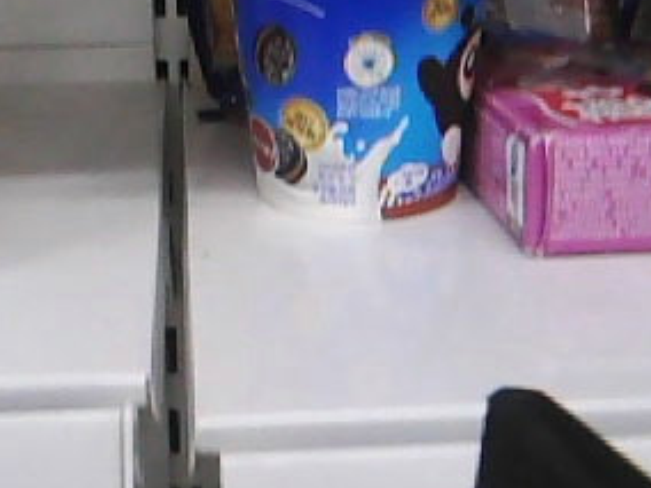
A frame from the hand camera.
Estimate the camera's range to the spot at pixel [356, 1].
about 13.0 inches

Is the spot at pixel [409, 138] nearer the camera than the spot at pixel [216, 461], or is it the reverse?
the spot at pixel [216, 461]

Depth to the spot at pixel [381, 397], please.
about 9.8 inches

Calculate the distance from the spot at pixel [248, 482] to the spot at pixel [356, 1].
about 6.1 inches

